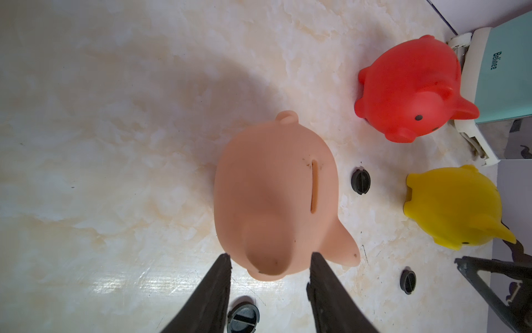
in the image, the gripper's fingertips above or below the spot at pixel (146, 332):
above
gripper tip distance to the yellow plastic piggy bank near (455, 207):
0.316 m
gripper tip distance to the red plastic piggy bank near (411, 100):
0.226 m
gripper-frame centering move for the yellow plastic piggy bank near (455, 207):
right: 0.267 m, down: 0.089 m
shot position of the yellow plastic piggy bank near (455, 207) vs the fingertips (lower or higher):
higher
